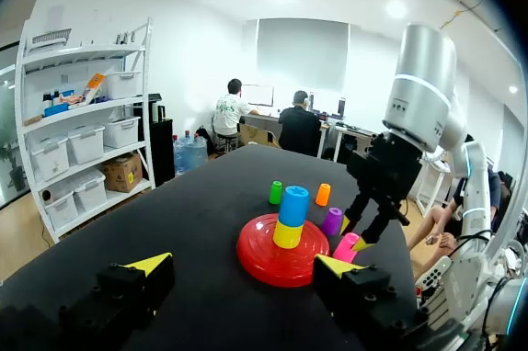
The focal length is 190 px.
Measured from the camera, the pink cylinder seen at <342, 253> is 29.0 centimeters away.
At its longest, the blue cylinder seen at <295, 198> measures roughly 6.4 centimeters.
The camera's distance to the yellow cylinder seen at <287, 236> comes out to 30.5 centimeters.
Of the green cylinder seen at <275, 198> and the blue cylinder seen at <295, 198>, the one farther from the camera is the green cylinder.
